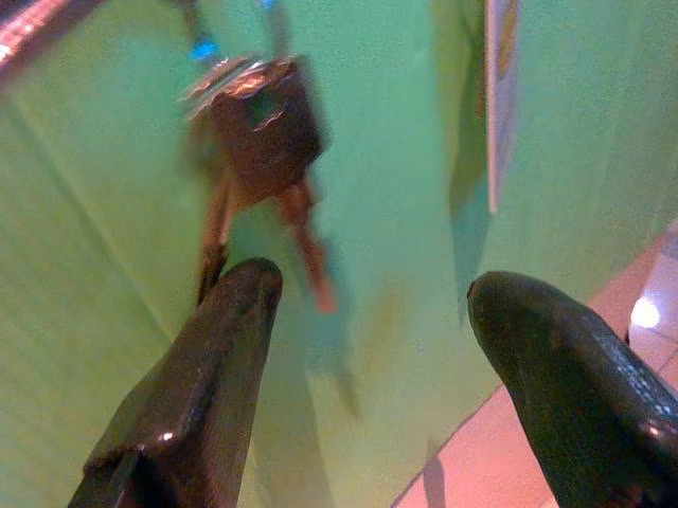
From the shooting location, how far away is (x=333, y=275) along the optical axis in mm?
129

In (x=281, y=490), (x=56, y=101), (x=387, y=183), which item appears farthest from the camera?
(x=281, y=490)

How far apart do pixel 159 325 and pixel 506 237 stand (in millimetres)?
142

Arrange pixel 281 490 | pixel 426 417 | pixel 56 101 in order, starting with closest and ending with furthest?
1. pixel 56 101
2. pixel 281 490
3. pixel 426 417

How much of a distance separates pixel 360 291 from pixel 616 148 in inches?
6.17

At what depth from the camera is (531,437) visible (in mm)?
80

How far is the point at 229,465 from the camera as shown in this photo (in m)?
0.070

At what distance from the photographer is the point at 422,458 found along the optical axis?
245 mm

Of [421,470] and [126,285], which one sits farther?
[421,470]

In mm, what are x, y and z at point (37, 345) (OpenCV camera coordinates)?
(-63, 18, 88)

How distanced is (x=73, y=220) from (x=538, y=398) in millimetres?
91

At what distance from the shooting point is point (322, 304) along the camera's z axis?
0.433ft

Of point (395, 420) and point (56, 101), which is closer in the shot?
point (56, 101)

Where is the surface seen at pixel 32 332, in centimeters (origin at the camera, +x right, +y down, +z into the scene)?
(-6.3, 1.5, 8.6)

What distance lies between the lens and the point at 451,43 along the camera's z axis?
0.121 metres

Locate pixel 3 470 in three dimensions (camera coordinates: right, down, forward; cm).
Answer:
(-7.7, 4.7, 9.7)

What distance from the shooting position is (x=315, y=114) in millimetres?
92

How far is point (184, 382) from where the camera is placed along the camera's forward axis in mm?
63

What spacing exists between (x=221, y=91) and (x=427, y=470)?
0.828 feet

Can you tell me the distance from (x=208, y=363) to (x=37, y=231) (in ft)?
0.141

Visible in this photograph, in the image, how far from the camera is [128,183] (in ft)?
0.275

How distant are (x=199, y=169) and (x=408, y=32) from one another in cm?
6.5

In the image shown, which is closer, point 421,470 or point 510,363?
point 510,363
